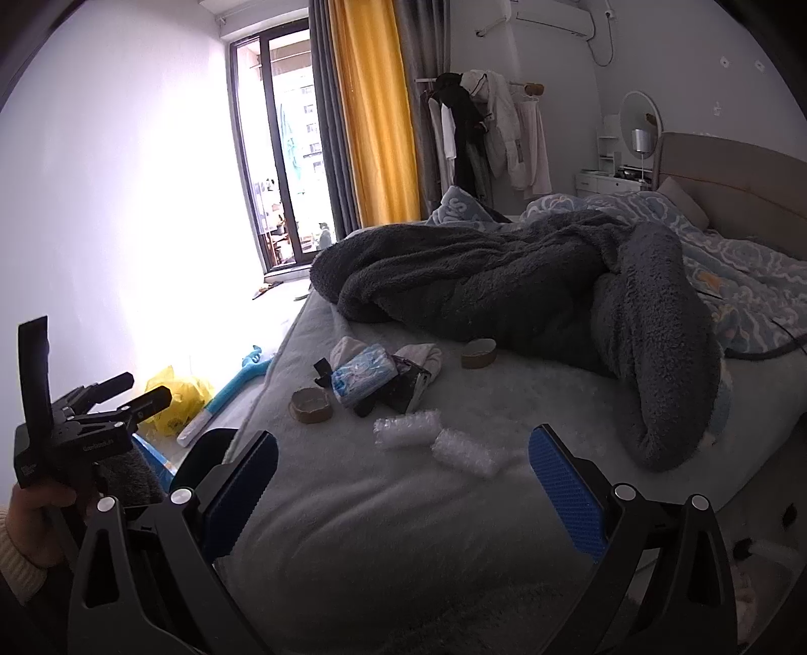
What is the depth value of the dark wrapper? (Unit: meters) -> 0.341
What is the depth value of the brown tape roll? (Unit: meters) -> 0.348
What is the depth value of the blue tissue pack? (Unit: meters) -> 0.342
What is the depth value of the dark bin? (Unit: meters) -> 0.553
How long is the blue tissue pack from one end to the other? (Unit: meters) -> 0.076
